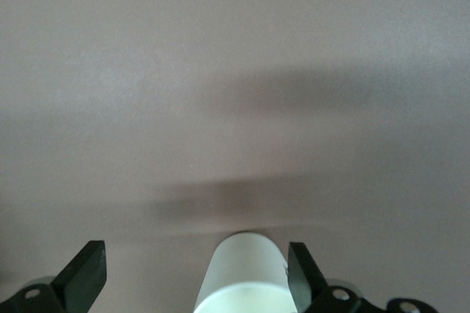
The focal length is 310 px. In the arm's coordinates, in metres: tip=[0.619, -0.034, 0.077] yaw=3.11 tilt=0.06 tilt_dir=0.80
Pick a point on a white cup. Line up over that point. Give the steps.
White cup: at (244, 294)
Where the gripper would land: (208, 205)
Error right in the image ≈ 0.026 m
Error up in the image ≈ -0.023 m
Image right, in the arm's axes = (cos(yaw), sin(yaw)) = (cos(3.11), sin(3.11)) = (-1.000, 0.032)
Image up, in the arm's axes = (-sin(yaw), cos(yaw)) = (-0.032, -1.000)
Move = error right · image right + error up · image up = 0.026 · (-1.000, 0.032) + (-0.023) · (-0.032, -1.000) = (-0.025, 0.024) m
Goal = tip + move = (0.619, -0.034) + (-0.025, 0.024) = (0.594, -0.010) m
Length of the move = √((-0.025)² + 0.024²) = 0.035 m
Lined up before the move (within 0.02 m)? 0.035 ≥ 0.02, so no
